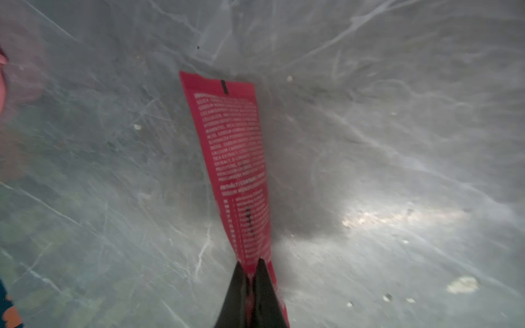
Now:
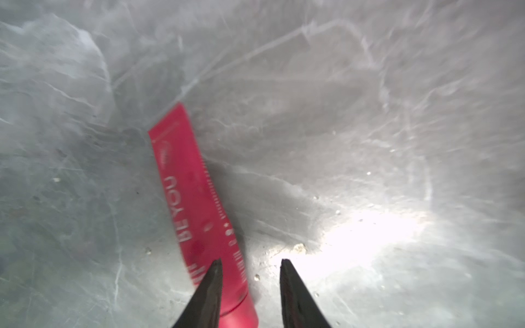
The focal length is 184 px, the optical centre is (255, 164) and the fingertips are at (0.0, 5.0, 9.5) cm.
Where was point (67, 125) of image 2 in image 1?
[157, 56]
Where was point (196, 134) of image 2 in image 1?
[356, 99]
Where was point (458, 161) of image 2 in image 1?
out of view
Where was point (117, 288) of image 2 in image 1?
[201, 262]
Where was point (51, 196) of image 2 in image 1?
[129, 146]
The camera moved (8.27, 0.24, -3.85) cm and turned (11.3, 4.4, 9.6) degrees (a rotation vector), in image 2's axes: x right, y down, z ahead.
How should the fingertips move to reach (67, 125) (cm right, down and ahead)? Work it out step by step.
Match in image 1: (157, 56)
Lens distortion: small
Without the rotation = (157, 56) rotated by (-11.3, -4.4, -9.6) degrees = (134, 114)
Disparity in x = 134 − 67 = 67 px
Pixels from centre = 134 − 255 = -121 px
Depth = (focal length × move right − pixels from centre × move ahead) ÷ disparity = (184 × 8.27 − (-121) × (-3.85)) ÷ 67 = (1521.68 − 465.85) ÷ 67 = 1055.83 ÷ 67 = 15.8 cm
Right of the camera ≈ -16.2 cm
Down from the camera ≈ -3.1 cm
From the fingertips = (right, down, depth) − fingertips = (-16.2, -3.1, 15.8) − (0.0, 5.0, 9.5) = (-16.2, -8.1, 6.3) cm
Between the fingers? no
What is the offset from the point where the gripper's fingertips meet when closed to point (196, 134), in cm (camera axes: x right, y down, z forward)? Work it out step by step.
Match in image 1: (356, 99)
Lens distortion: small
Without the rotation = (356, 99) rotated by (-11.3, -4.4, -9.6) degrees = (325, 126)
Disparity in x = 325 − 196 = 129 px
Pixels from centre = 325 − 255 = 70 px
Depth = (focal length × move right − pixels from centre × move ahead) ÷ disparity = (184 × 8.27 − 70 × (-3.85)) ÷ 129 = (1521.68 − (-269.5)) ÷ 129 = 1791.18 ÷ 129 = 13.9 cm
Right of the camera ≈ -4.4 cm
Down from the camera ≈ -2.1 cm
From the fingertips = (right, down, depth) − fingertips = (-4.4, -2.1, 13.9) − (0.0, 5.0, 9.5) = (-4.4, -7.1, 4.4) cm
Between the fingers? no
